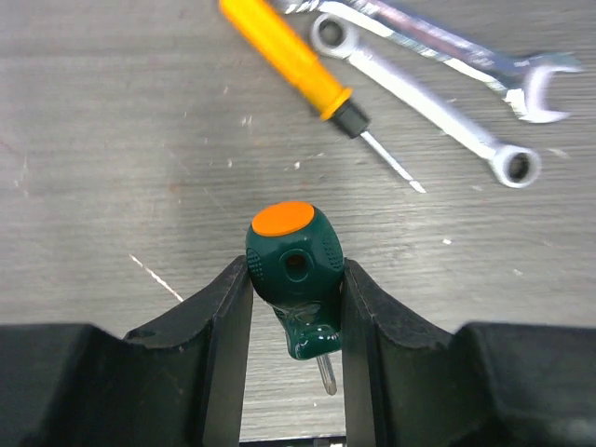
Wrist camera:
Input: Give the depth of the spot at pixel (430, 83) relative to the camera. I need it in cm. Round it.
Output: 18 cm
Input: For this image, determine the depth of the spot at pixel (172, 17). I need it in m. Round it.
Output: 0.17 m
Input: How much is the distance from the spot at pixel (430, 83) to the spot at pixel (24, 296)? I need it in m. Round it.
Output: 0.24 m
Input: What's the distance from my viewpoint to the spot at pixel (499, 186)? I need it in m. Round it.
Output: 0.20 m
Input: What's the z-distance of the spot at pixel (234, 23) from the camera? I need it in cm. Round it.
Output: 16 cm
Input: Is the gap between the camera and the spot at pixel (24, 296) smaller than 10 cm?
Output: No
